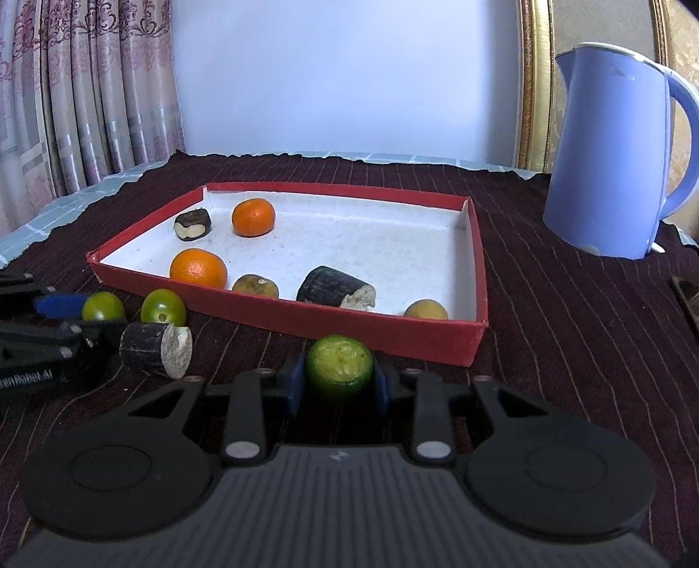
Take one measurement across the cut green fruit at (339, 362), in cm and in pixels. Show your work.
True span ≈ 2.7 cm
Opposite edges: (328, 398), (348, 337)
Apparent span = sqrt((348 - 328)^2 + (398 - 337)^2) = 64 px
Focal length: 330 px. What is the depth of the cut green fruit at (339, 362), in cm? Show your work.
Distance from the camera = focal length * true span / apparent span = 330 * 2.7 / 64 = 13.9 cm
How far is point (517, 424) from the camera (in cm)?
5.9
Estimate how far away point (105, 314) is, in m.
0.177
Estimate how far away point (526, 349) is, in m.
0.172
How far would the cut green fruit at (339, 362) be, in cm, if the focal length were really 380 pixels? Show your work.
Distance from the camera = focal length * true span / apparent span = 380 * 2.7 / 64 = 16.0 cm
